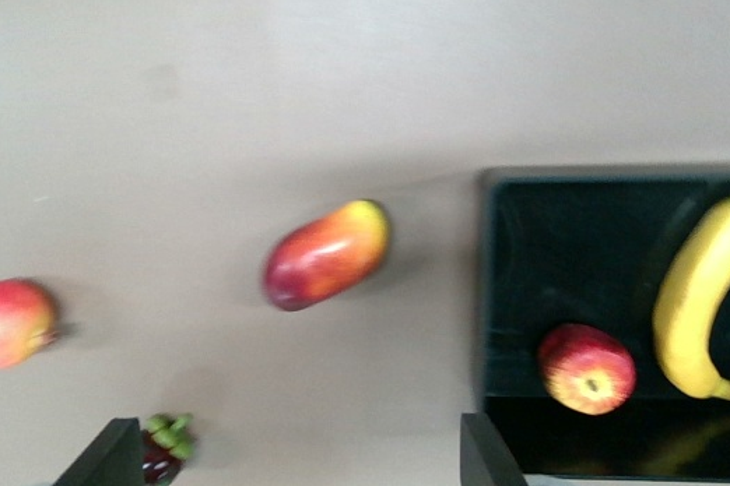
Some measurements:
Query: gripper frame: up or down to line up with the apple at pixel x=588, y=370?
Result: down
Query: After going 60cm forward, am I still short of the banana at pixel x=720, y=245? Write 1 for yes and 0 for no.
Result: 0
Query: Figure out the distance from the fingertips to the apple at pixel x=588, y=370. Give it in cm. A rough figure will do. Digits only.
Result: 35
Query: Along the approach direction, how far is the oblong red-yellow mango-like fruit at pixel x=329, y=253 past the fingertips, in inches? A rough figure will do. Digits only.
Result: 11
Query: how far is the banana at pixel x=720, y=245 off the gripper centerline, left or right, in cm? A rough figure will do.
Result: right by 31
